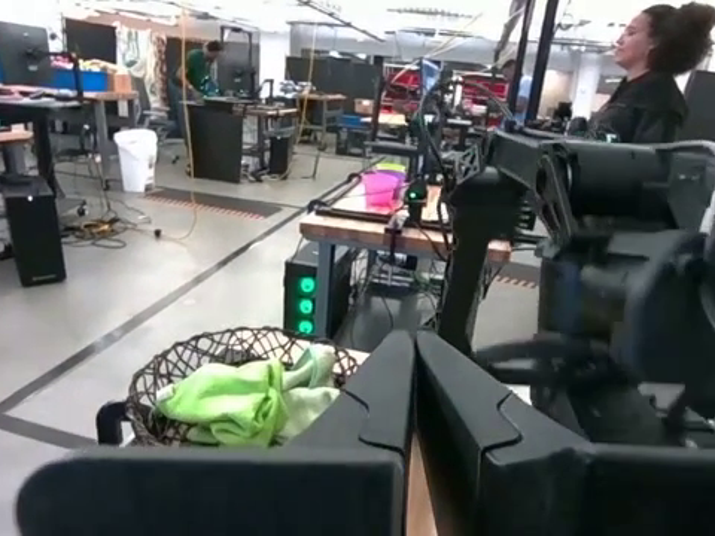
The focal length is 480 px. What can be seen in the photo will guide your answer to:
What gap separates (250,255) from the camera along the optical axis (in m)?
3.824

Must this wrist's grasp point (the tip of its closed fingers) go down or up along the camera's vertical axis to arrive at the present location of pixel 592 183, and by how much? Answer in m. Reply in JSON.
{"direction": "up", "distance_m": 0.074}

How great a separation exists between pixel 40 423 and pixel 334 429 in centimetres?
232.5

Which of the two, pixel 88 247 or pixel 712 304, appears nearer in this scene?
pixel 712 304

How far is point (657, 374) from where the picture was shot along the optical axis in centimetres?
23.5

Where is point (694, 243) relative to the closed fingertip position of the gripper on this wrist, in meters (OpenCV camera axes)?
(0.157, -0.032, 0.128)

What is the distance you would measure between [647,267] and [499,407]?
216 millimetres

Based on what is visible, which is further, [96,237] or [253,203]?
[253,203]

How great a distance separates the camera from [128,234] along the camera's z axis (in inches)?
158.89

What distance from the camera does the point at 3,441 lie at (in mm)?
1830

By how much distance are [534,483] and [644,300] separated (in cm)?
22.3

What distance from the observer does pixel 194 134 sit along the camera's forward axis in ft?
18.606

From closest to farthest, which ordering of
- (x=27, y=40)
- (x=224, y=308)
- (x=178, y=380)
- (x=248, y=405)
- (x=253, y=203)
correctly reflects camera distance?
(x=248, y=405)
(x=178, y=380)
(x=224, y=308)
(x=27, y=40)
(x=253, y=203)

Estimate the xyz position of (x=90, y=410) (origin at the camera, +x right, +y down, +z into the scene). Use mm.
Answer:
(-1113, 593, 2025)

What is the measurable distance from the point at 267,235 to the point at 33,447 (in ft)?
8.781

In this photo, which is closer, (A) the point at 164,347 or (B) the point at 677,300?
(B) the point at 677,300

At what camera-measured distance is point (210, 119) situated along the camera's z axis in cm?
556.7

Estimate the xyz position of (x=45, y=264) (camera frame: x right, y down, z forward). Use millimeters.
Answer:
(-1958, -24, 3068)

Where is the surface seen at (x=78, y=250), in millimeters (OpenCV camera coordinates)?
(-2080, -128, 3640)

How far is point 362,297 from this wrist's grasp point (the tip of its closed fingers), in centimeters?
274.8

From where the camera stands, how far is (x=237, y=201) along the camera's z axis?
17.087 ft

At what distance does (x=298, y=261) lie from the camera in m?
2.390

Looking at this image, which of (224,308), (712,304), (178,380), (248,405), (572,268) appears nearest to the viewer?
(712,304)

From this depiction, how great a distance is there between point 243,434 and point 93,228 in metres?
3.896

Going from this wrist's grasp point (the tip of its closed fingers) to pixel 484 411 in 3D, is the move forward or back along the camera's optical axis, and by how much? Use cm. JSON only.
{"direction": "back", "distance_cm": 4.1}

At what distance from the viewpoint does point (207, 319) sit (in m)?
2.830

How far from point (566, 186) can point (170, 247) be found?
390.6 cm
